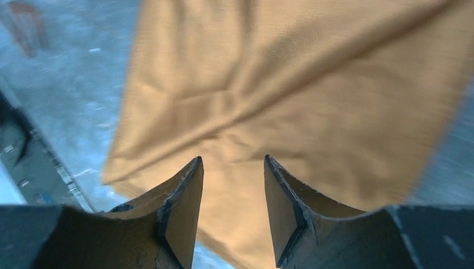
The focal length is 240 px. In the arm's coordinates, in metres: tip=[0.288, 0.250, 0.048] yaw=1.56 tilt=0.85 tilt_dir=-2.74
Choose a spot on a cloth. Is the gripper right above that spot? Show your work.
Cloth: pixel (320, 83)
Where the gripper would land: (255, 151)
Gap right in the image ≈ 0.044 m
Gap up in the image ≈ 0.049 m
Image right, in the arm's axes = (cos(yaw), sin(yaw)) = (cos(1.56), sin(1.56)) = (0.011, 1.000)
Image up, in the arm's axes = (-sin(yaw), cos(yaw)) = (-1.000, 0.011)
Move = gap right × image right + gap up × image up = 0.044 × (0.011, 1.000) + 0.049 × (-1.000, 0.011) = (-0.049, 0.045) m
Target = tip + move = (0.288, 0.250) + (-0.049, 0.045) = (0.239, 0.295) m
Distance to move = √((-0.049)² + 0.045²) = 0.067 m
Lined up (within 0.02 m)? 0.067 ≥ 0.02, so no
